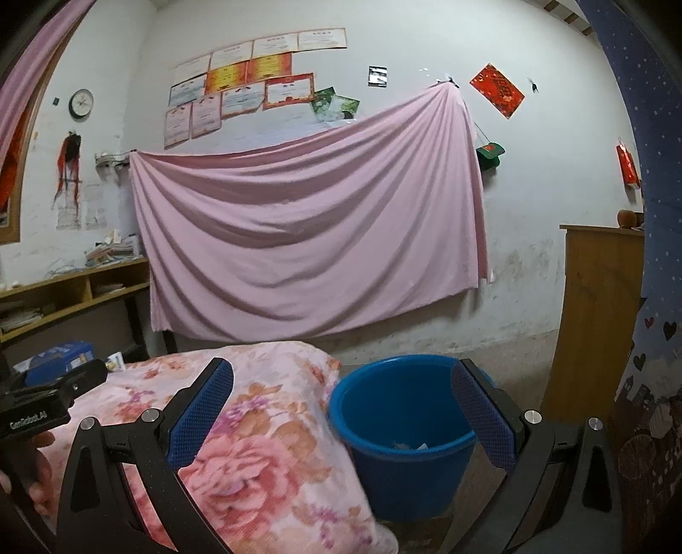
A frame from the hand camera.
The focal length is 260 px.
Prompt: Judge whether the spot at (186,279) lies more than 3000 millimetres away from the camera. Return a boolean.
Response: False

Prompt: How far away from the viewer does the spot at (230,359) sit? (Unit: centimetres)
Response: 45.2 centimetres.

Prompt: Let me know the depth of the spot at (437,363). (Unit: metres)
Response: 0.458 metres.

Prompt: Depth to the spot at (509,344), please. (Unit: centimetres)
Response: 128.8 centimetres.

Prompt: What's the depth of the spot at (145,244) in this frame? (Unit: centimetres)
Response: 110.0 centimetres.

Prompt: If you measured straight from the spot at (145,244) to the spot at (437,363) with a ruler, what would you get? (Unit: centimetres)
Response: 140.9 centimetres.

